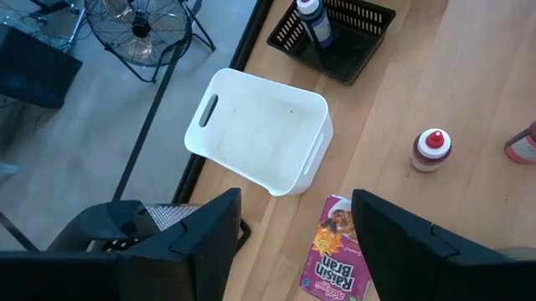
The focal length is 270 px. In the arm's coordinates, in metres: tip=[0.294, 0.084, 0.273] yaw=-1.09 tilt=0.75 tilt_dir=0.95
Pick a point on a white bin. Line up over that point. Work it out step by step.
White bin: at (260, 130)
Spot straight below the gripper: (361, 227)
Gap right in the image: about -0.146 m
Gap up in the image: about 0.159 m
Image right, in the arm's axes = (cos(yaw), sin(yaw)) = (cos(-1.09), sin(-1.09)) = (0.462, -0.887)
Image up, in the arm's axes = (-sin(yaw), cos(yaw)) = (0.887, 0.462)
Move = gap right * image right + gap up * image up = -0.146 * (0.462, -0.887) + 0.159 * (0.887, 0.462) = (0.074, 0.203) m
Goal = tip + move = (0.294, 0.084) + (0.074, 0.203) = (0.368, 0.287) m
Length of the move = sqrt(0.074^2 + 0.203^2) = 0.216 m
Lined up before moving (within 0.02 m)? 0.216 >= 0.02, so no
